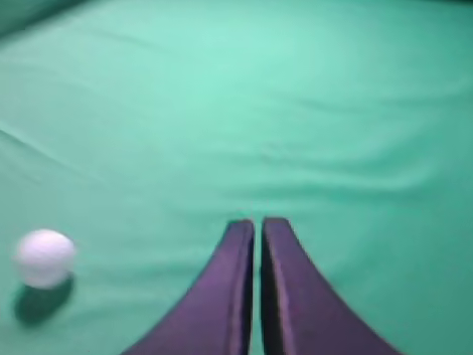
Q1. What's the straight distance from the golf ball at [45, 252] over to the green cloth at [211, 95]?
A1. A string stretched from the golf ball at [45, 252] to the green cloth at [211, 95] would measure 10.7in.

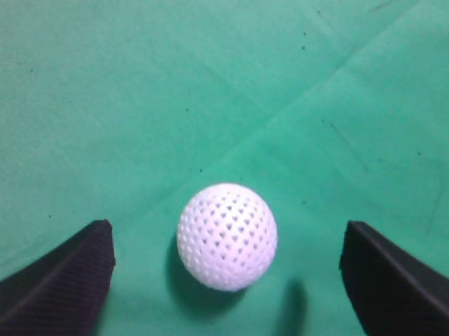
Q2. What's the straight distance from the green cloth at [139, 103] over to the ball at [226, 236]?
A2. A string stretched from the green cloth at [139, 103] to the ball at [226, 236] would measure 3.0in.

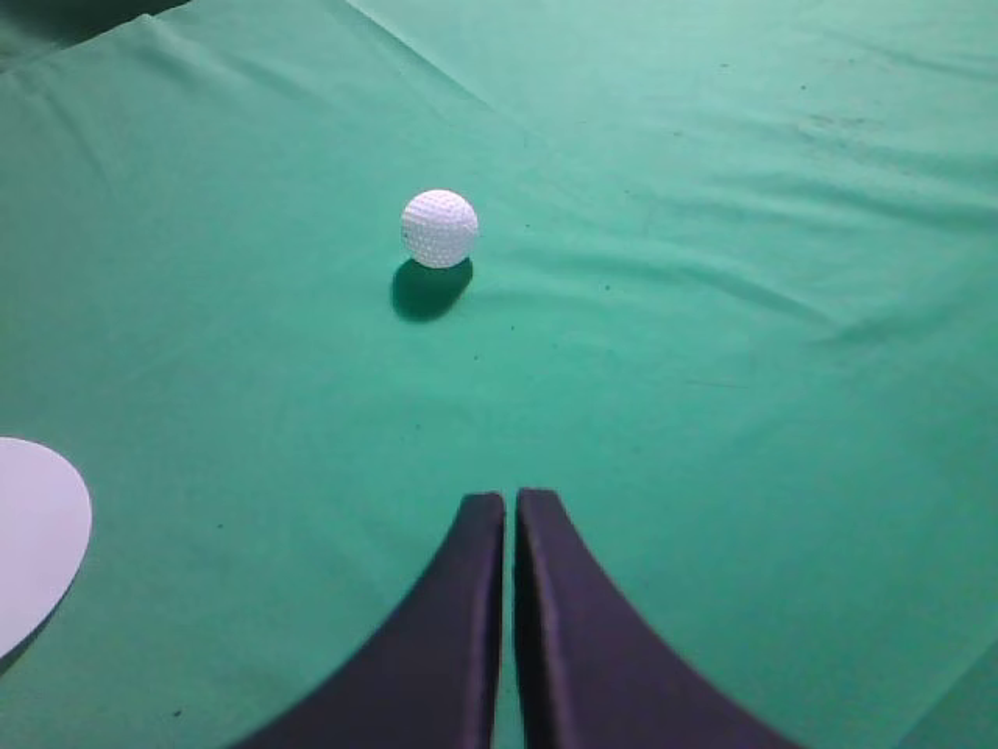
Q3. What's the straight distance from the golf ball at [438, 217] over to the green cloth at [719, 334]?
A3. A string stretched from the golf ball at [438, 217] to the green cloth at [719, 334] would measure 5.7in.

